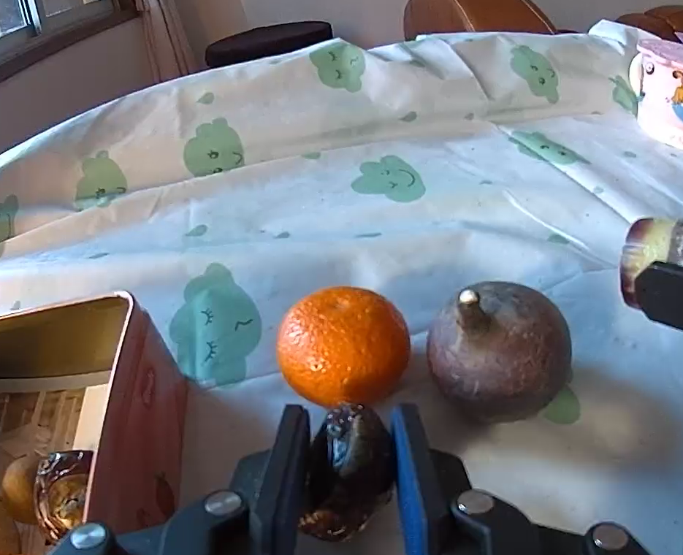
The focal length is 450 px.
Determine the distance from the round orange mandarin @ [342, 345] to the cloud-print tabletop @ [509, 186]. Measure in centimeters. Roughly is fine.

18 cm

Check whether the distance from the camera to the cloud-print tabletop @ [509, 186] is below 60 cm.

yes

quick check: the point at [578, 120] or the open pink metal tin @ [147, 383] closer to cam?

the open pink metal tin @ [147, 383]

